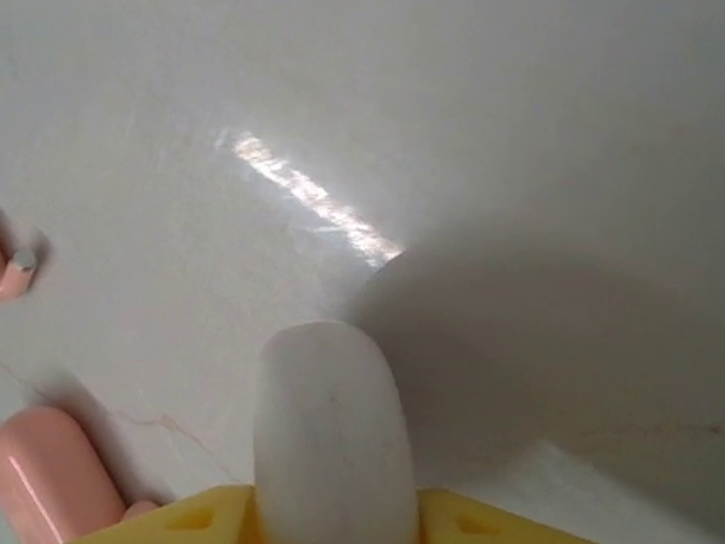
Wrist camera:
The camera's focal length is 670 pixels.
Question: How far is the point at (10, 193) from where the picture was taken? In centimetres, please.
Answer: around 16.2 cm

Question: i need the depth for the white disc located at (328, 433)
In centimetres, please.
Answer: around 7.8 cm

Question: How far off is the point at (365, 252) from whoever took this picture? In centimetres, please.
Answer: around 10.6 cm

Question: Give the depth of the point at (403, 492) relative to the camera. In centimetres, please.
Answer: around 7.9 cm

